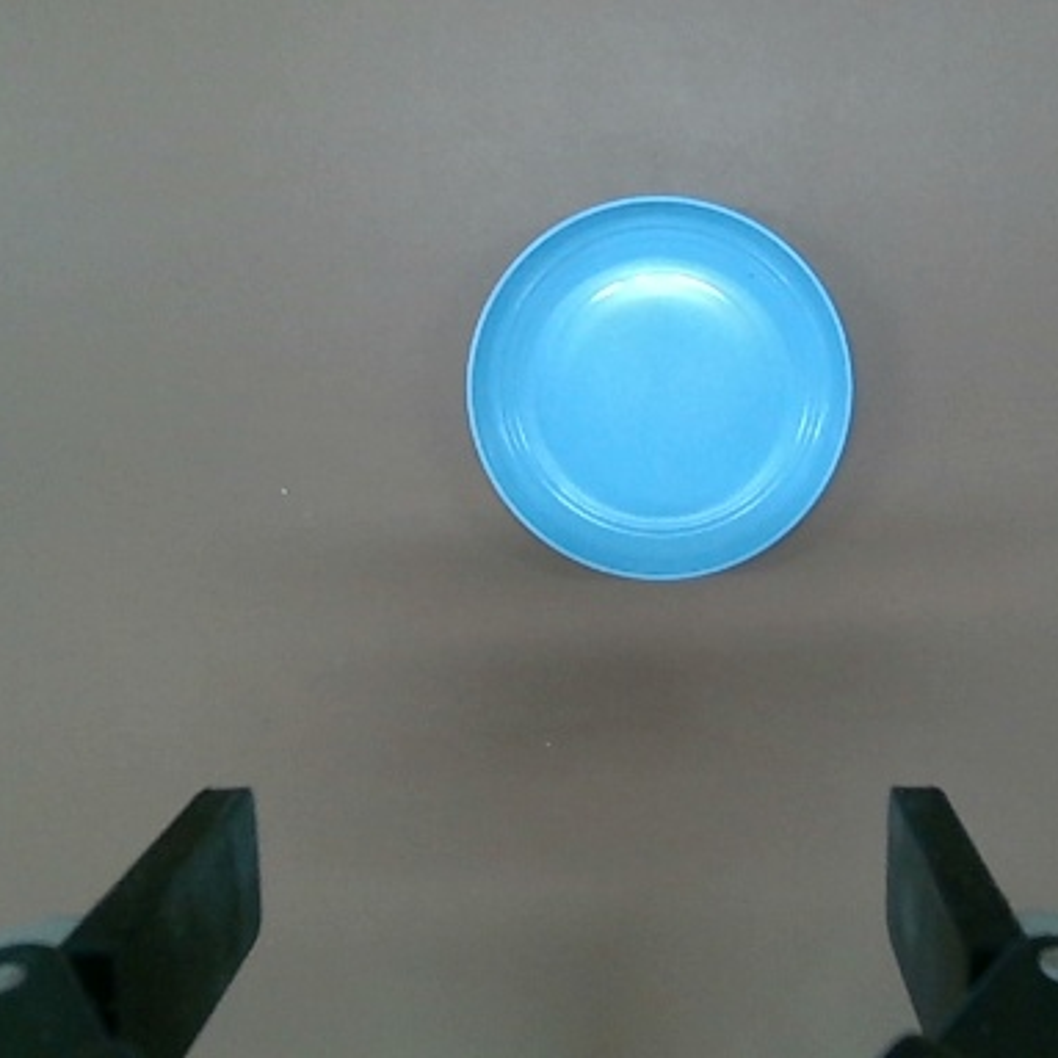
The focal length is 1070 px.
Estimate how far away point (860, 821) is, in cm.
59.5
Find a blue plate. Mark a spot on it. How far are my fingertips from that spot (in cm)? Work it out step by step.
Where the fingertips would meet: pixel (576, 811), depth ≈ 16.4 cm
Blue plate: pixel (658, 388), depth ≈ 56.6 cm
Ahead = object depth − fingertip depth = 56.6 − 16.4 = 40.2 cm
Right of the fingertips ≈ 1.8 cm
Down from the fingertips ≈ -7.2 cm
Total distance = √(ahead² + right² + down²) = √(40.2² + 1.8² + (-7.2)²) = 40.9 cm
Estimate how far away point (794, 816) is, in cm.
59.6
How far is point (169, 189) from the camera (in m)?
0.569
